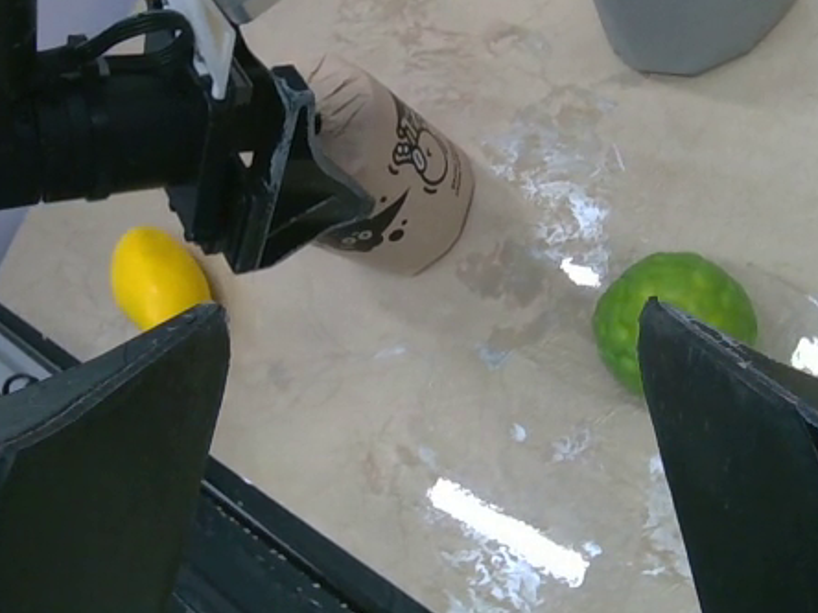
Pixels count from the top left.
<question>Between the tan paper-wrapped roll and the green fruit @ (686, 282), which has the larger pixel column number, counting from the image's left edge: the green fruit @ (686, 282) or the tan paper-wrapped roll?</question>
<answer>the green fruit</answer>
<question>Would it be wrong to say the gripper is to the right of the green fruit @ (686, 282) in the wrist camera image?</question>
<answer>yes</answer>
